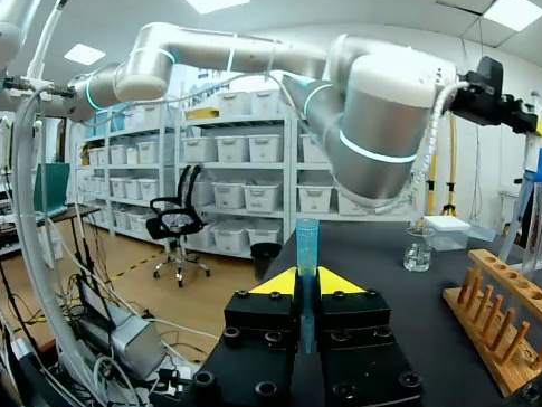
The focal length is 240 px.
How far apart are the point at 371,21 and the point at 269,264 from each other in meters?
2.75

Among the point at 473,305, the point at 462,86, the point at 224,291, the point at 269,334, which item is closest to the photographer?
the point at 269,334

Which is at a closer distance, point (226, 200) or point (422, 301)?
point (422, 301)

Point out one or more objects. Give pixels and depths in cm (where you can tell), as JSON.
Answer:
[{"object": "beaker", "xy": [417, 249]}, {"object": "clear tube", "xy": [535, 219]}, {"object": "white box", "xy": [447, 232], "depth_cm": 46.5}]

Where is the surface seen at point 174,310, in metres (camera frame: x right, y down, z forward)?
(-0.687, 0.738, 1.425)

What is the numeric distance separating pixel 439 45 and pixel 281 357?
3.13 meters

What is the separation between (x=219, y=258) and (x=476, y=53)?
387.2 centimetres

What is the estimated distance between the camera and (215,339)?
1182 mm

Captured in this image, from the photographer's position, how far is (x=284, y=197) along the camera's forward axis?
2016 mm

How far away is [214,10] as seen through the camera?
1.91 meters

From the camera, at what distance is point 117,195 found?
104.63 inches

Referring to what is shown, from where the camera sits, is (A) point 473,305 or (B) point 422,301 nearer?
(A) point 473,305

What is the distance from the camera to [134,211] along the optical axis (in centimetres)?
270.7

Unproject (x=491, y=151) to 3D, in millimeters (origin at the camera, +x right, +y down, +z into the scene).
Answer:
(2467, -546, 1750)

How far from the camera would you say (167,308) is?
4.730 feet

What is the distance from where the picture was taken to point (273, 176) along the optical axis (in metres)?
2.36

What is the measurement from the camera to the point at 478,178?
6.041 feet

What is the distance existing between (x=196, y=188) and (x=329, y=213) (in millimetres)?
1262
